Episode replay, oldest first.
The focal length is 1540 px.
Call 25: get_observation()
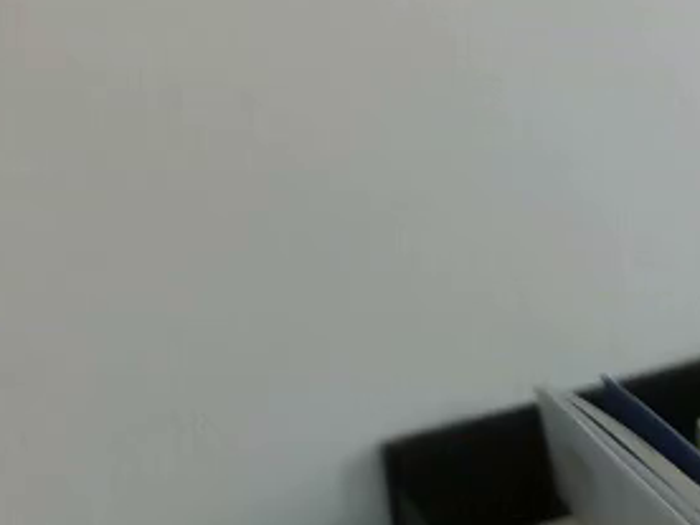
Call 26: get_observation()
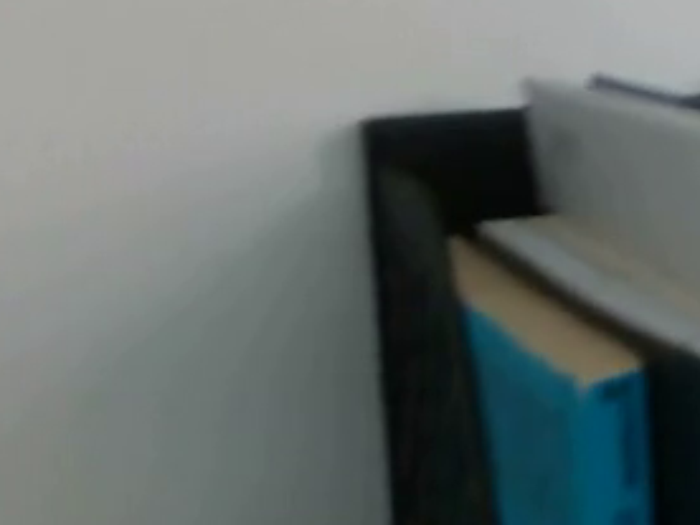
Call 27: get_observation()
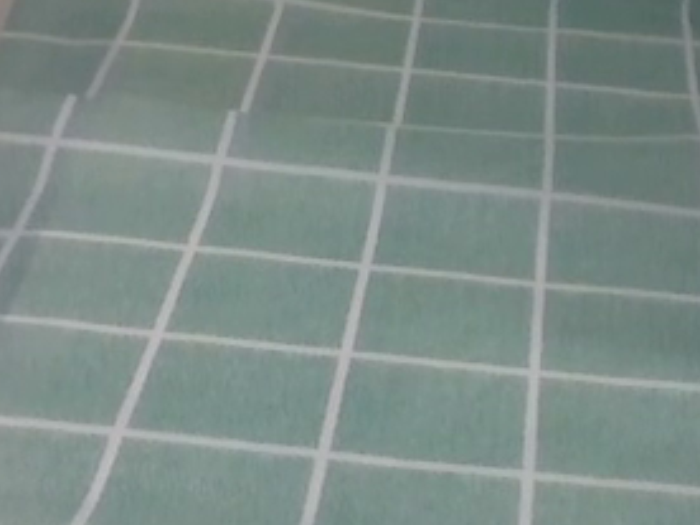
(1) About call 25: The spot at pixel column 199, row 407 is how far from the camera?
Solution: around 21.1 inches
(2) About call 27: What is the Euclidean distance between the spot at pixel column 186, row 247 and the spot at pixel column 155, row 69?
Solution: around 4.2 inches
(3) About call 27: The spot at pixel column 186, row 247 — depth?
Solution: around 17.2 inches
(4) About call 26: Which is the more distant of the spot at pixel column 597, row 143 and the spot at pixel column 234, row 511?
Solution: the spot at pixel column 234, row 511
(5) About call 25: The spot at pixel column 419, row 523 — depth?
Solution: around 20.7 inches
